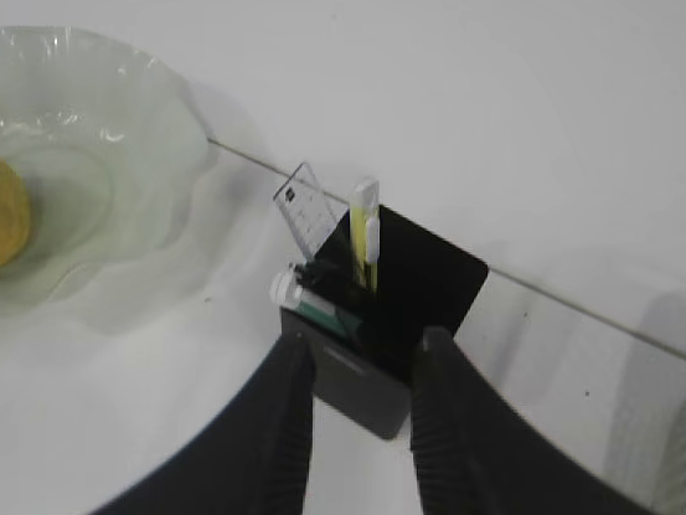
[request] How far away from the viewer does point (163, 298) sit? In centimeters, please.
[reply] Approximately 38.2 centimeters.
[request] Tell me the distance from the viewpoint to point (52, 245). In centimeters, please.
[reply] Looks like 39.3 centimeters.
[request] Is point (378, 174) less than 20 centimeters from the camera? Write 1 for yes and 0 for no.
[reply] 0
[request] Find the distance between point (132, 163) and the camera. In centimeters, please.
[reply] Point (132, 163) sits about 42.1 centimeters away.
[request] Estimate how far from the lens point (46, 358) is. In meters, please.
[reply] 0.361 meters or so.
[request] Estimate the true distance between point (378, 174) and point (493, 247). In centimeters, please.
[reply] Estimated: 9.6 centimeters.
